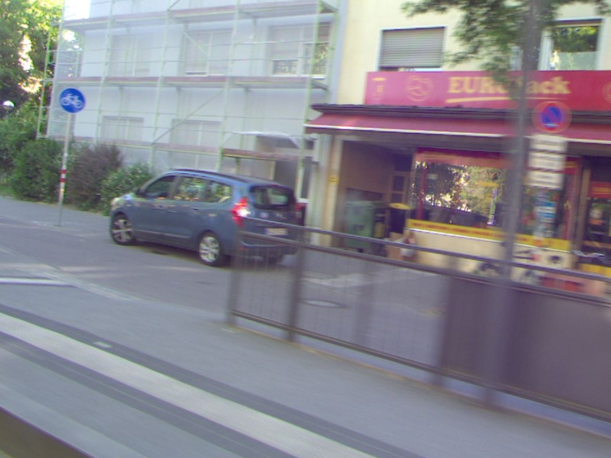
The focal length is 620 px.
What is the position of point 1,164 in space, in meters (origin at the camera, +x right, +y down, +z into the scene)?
(-11.77, -2.49, 27.36)

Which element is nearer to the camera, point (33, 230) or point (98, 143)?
point (33, 230)

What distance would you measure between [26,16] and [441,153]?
34770 millimetres

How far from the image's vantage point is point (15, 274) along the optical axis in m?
8.01

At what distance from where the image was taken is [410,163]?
18440 mm

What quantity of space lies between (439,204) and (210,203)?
6.73m

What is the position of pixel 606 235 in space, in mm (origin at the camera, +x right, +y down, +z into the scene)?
(7713, 161, 14951)

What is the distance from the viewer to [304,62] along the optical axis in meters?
18.1

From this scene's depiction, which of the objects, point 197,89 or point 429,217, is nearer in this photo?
point 429,217

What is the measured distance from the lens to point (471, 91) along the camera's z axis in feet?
44.2

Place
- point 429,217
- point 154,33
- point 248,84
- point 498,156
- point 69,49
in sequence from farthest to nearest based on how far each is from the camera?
point 69,49 → point 154,33 → point 248,84 → point 429,217 → point 498,156

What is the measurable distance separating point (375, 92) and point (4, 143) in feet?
57.2

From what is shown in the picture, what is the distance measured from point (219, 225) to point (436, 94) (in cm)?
590

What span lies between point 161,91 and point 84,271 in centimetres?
1220

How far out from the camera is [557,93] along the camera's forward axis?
12143mm

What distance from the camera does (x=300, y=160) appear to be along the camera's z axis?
16.5 meters

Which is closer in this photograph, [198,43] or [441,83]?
[441,83]

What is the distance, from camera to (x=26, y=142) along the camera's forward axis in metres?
27.1

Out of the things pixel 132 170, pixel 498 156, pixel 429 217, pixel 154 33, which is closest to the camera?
pixel 498 156

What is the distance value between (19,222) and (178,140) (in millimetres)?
6178

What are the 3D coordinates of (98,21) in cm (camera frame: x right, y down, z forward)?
(-693, -688, 2292)

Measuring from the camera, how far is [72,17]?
23.9m

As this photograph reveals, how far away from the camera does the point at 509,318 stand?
3.92m
